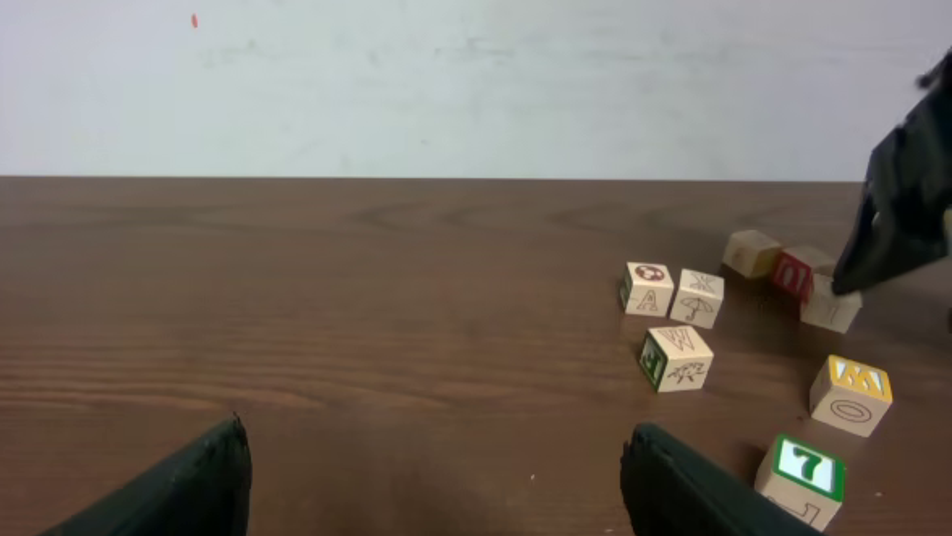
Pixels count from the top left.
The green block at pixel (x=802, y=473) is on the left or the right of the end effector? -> right
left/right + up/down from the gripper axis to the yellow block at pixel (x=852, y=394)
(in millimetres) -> right by 239 millimetres; down by 127 millimetres
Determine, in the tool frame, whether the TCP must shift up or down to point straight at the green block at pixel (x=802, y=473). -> down
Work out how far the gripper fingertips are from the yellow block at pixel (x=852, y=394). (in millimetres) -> approx. 317 millimetres
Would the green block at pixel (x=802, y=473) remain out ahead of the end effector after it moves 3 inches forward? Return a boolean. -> true
